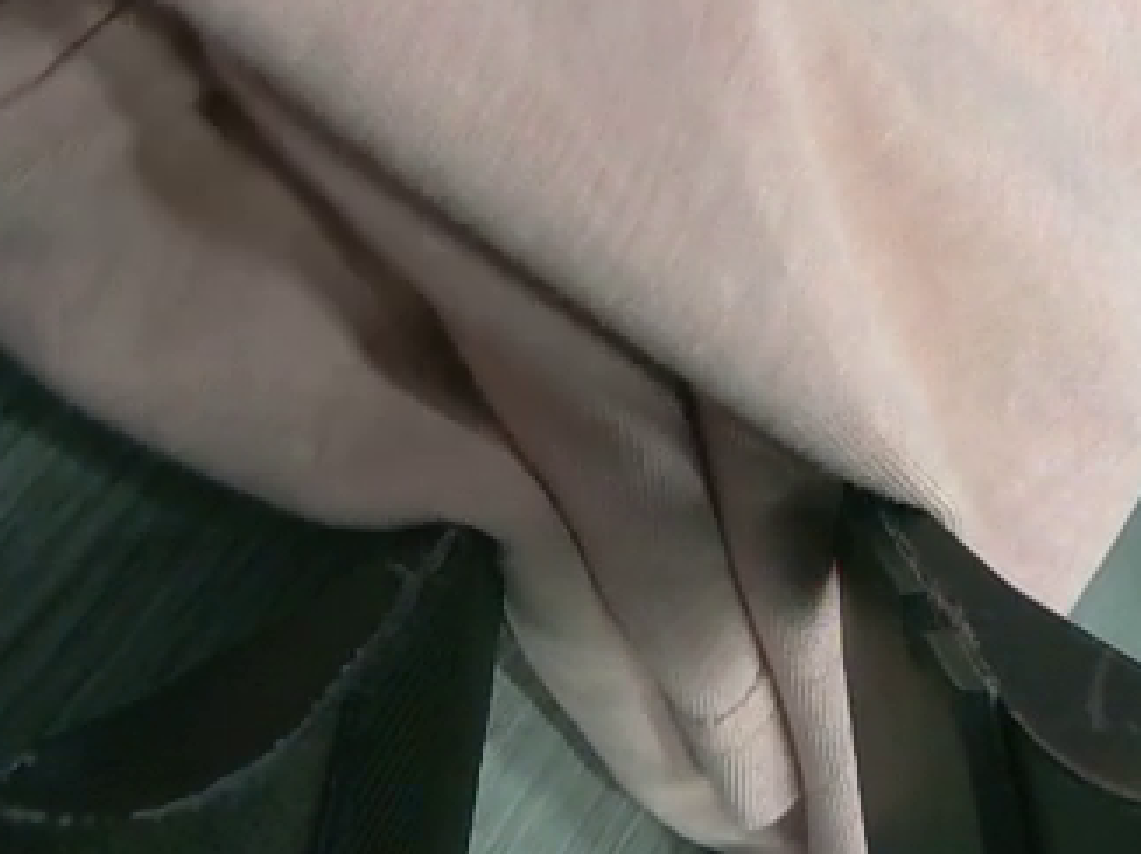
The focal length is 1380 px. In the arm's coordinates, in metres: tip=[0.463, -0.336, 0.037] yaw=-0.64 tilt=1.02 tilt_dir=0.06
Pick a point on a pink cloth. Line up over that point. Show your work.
Pink cloth: at (589, 12)
Spot straight below the gripper: (676, 484)
Gap right in the image ≈ -0.020 m
Gap up in the image ≈ 0.052 m
Image right, in the arm's axes = (cos(yaw), sin(yaw)) = (cos(-0.64), sin(-0.64)) = (0.802, -0.597)
Image up, in the arm's axes = (-sin(yaw), cos(yaw)) = (0.597, 0.802)
Move = gap right · image right + gap up · image up = -0.020 · (0.802, -0.597) + 0.052 · (0.597, 0.802) = (0.015, 0.054) m
New position = tip + move = (0.463, -0.336) + (0.015, 0.054) = (0.478, -0.282) m
Distance to move = √(0.015² + 0.054²) = 0.056 m
Lined up before the move (within 0.02 m)? 0.056 ≥ 0.02, so no
